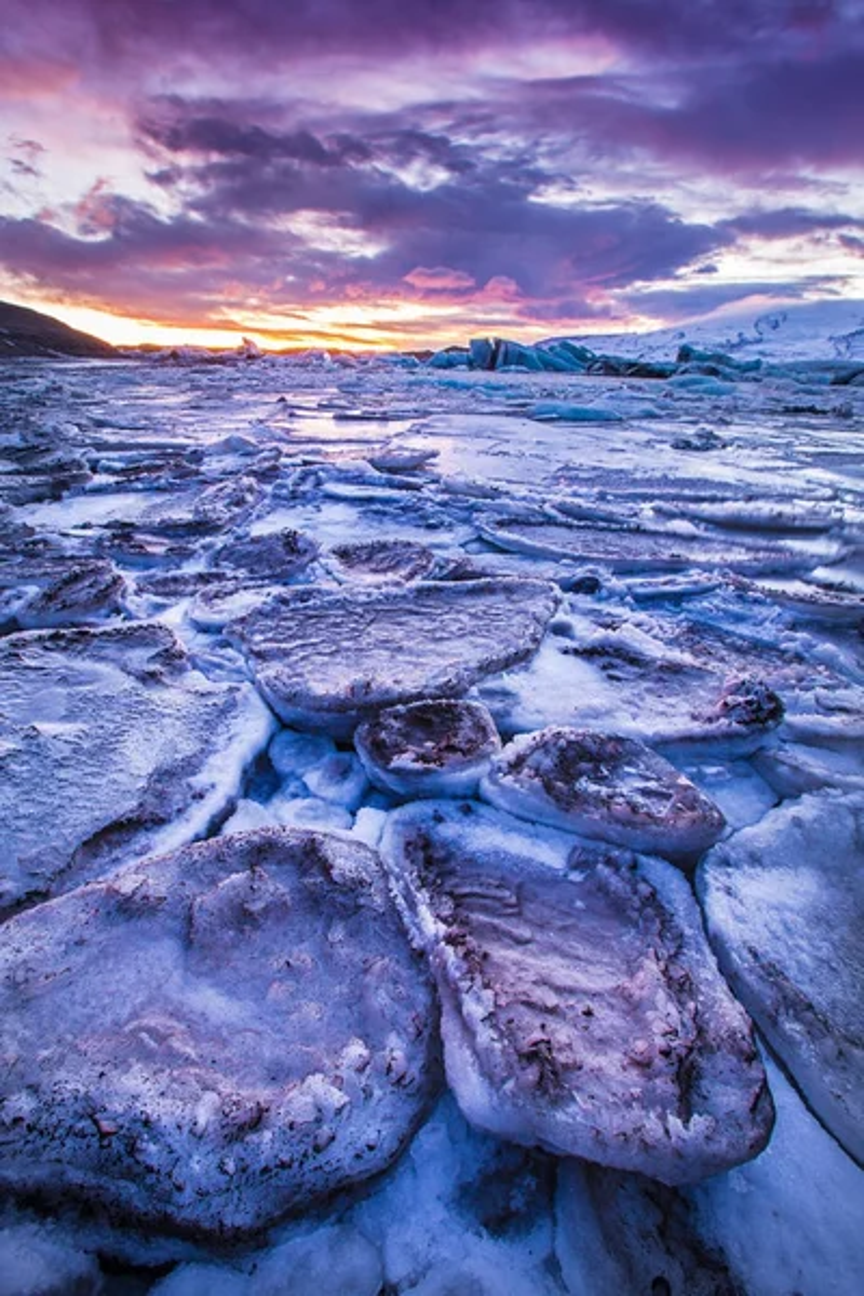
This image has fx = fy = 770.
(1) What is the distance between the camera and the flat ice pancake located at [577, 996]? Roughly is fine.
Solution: Estimated at 102 centimetres.
